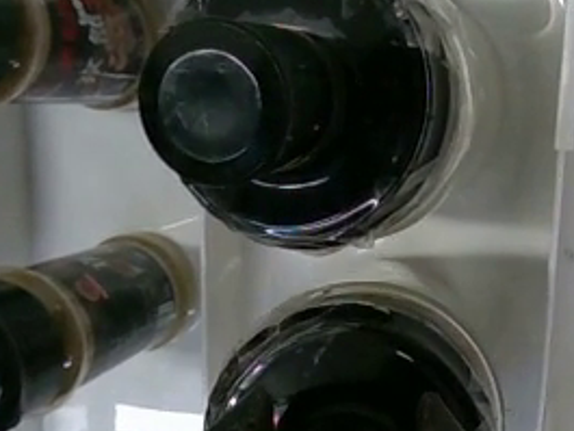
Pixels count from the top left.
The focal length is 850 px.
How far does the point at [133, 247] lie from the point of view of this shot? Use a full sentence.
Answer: In camera coordinates, the point at [133, 247] has a depth of 11.0 inches.
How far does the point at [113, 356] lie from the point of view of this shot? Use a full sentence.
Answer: In camera coordinates, the point at [113, 356] has a depth of 9.7 inches.
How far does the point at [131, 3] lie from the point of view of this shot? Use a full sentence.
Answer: In camera coordinates, the point at [131, 3] has a depth of 10.7 inches.
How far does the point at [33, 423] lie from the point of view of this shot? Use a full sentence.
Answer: In camera coordinates, the point at [33, 423] has a depth of 12.6 inches.
